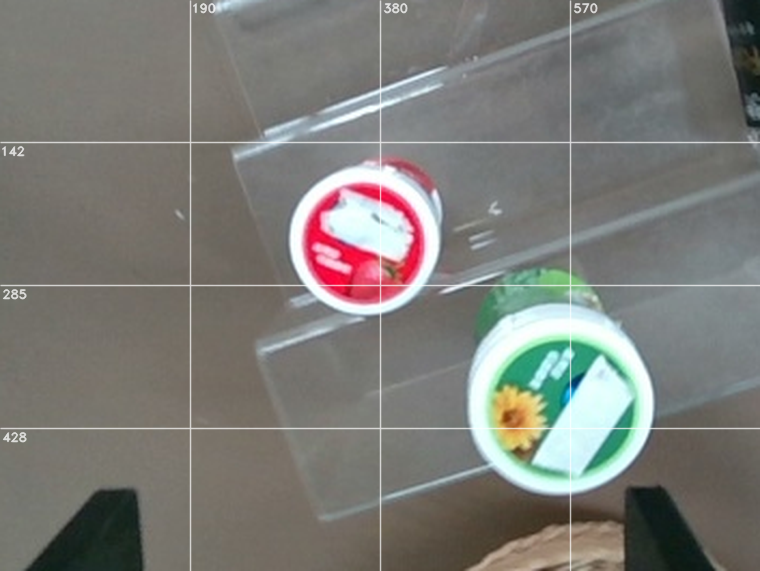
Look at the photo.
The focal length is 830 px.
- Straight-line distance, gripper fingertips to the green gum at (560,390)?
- 10.0 centimeters
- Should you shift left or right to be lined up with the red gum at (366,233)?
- Left
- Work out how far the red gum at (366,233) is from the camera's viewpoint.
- 30.4 centimeters
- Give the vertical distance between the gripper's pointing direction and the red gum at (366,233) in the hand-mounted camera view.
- Up: 2.5 centimeters
